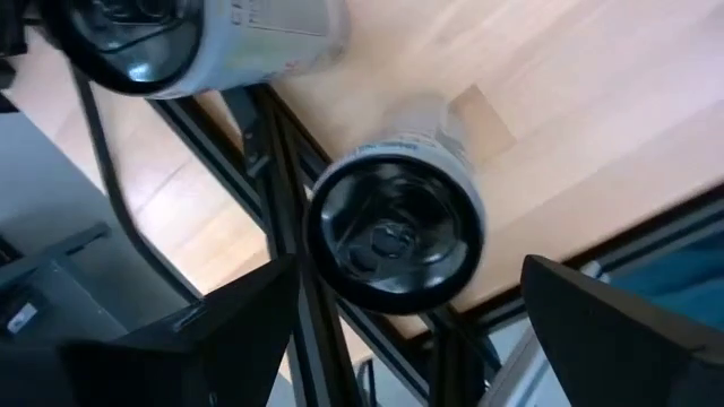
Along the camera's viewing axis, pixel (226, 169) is twenty-nine centimetres out.
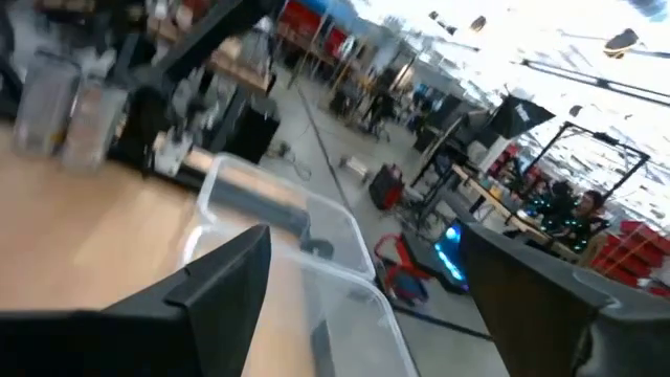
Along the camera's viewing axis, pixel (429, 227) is three hundred sixty-six centimetres out.
